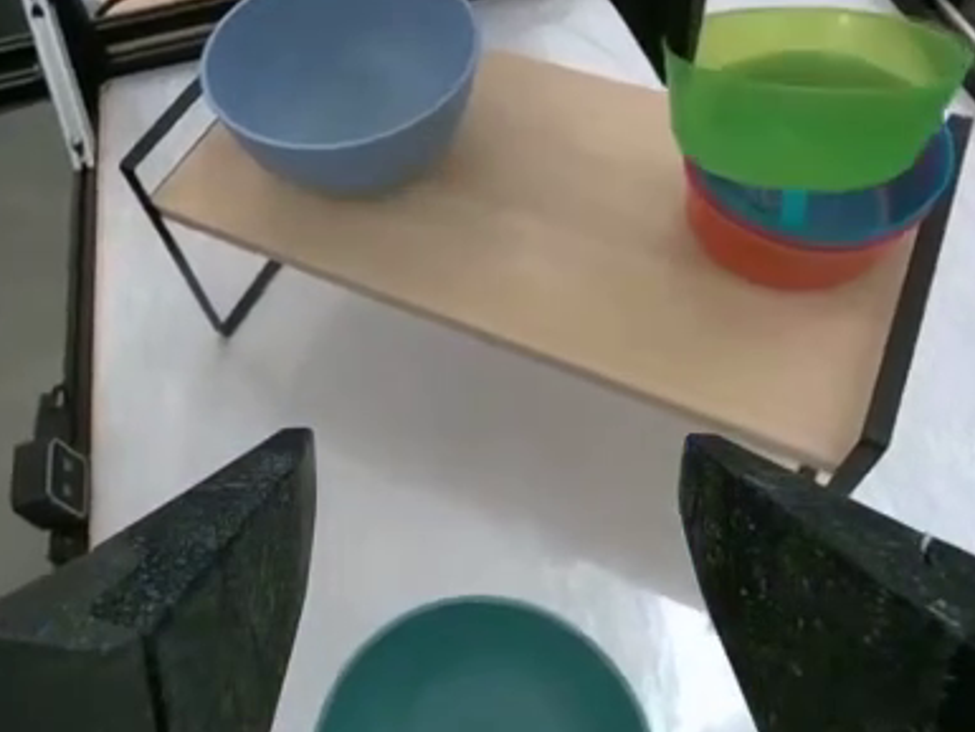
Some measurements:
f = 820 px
1. Looking at the image, how far left or right of the fingertips is the cyan bowl seen at (887, 191) (m)? Count right as positive.
0.194
2. Tell me whether the red bowl seen at (786, 257) sits left of the fingers.
no
3. Does the TCP fall short of the red bowl seen at (786, 257) after 0.5 m along its heading?
no
4. tcp to the cyan bowl seen at (887, 191) along the approach axis, how far
I need it in m.
0.266
